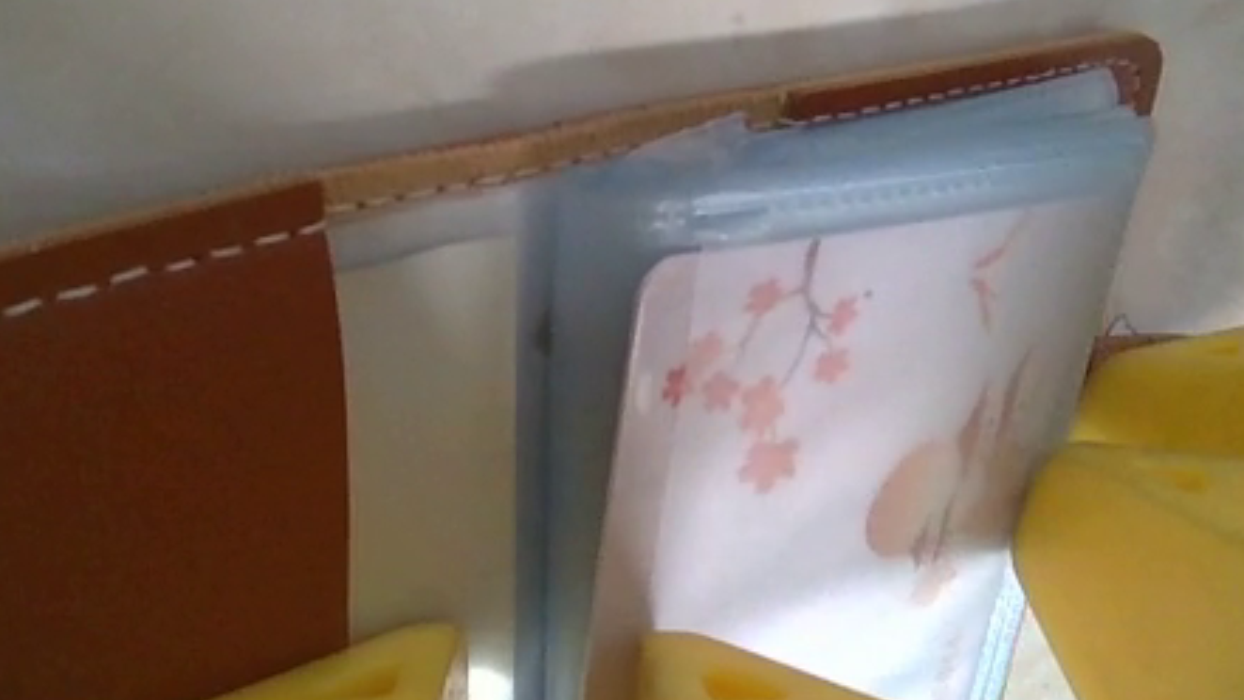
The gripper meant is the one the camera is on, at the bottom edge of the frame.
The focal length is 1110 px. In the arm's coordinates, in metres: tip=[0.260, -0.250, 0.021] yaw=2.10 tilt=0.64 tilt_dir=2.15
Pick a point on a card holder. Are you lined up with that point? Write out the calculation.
Card holder: at (7, 506)
Going straight down, the gripper lands at: (552, 683)
Offset right in the picture ≈ -0.037 m
Offset up in the picture ≈ 0.032 m
Picture right, in the arm's axes = (cos(yaw), sin(yaw)) = (cos(2.10), sin(2.10)) = (-0.505, 0.863)
Picture up, in the arm's axes = (-sin(yaw), cos(yaw)) = (-0.863, -0.505)
Move = offset right × picture right + offset up × picture up = -0.037 × (-0.505, 0.863) + 0.032 × (-0.863, -0.505) = (-0.009, -0.048) m
Target = tip + move = (0.260, -0.250) + (-0.009, -0.048) = (0.251, -0.298) m
Length of the move = √((-0.009)² + (-0.048)²) = 0.049 m
Lined up (within 0.02 m)? 0.049 ≥ 0.02, so no
